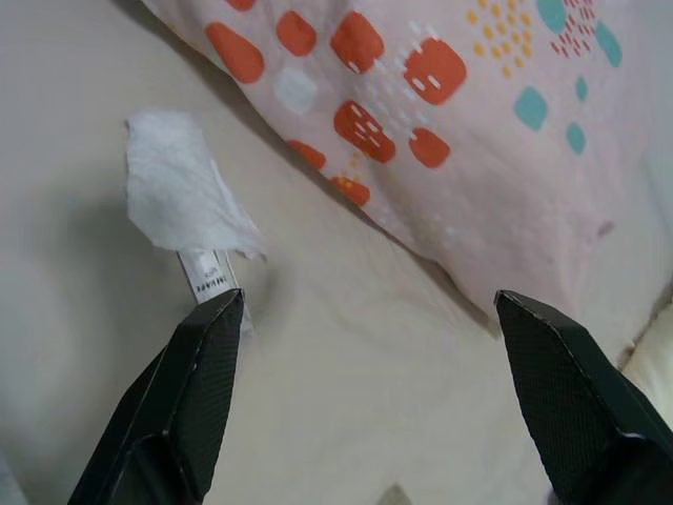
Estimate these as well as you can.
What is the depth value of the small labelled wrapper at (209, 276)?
26.0 cm
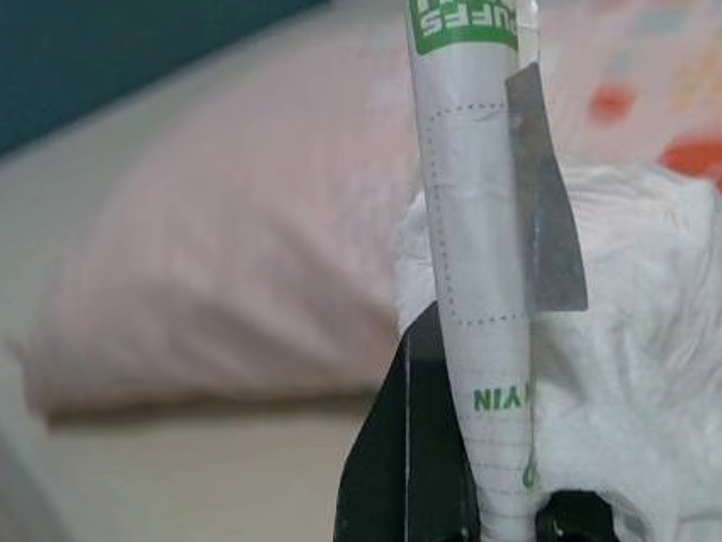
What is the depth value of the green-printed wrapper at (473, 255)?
7.0 cm
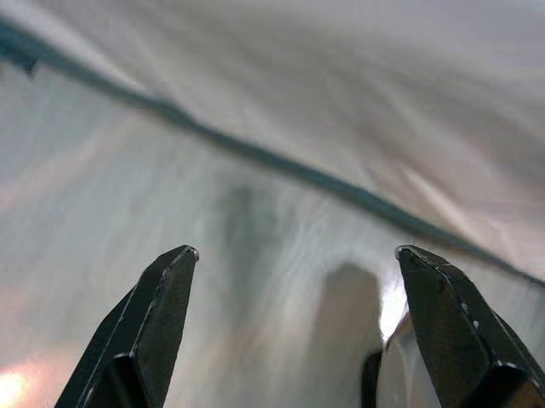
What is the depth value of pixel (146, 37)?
25.0 cm
